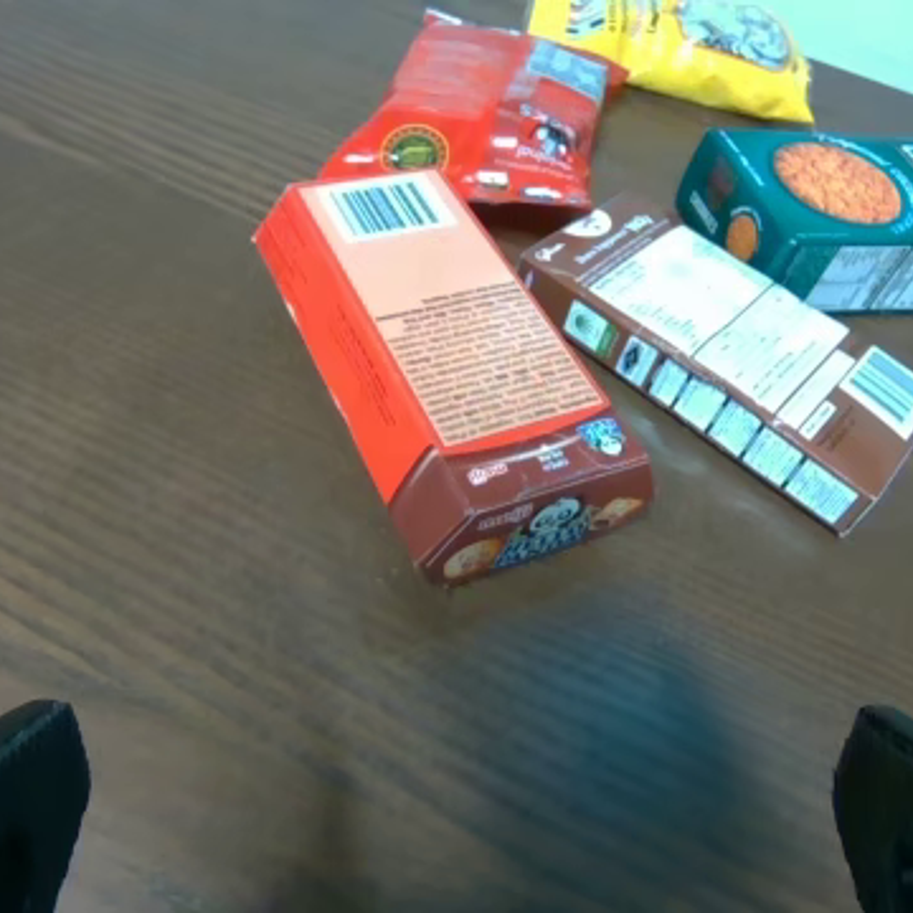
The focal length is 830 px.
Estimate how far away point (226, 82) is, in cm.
38.7
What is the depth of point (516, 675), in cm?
22.8
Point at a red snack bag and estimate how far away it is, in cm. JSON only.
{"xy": [485, 115], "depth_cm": 35.1}
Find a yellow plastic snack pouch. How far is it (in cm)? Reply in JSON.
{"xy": [706, 51], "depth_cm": 43.3}
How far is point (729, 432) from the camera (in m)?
0.280
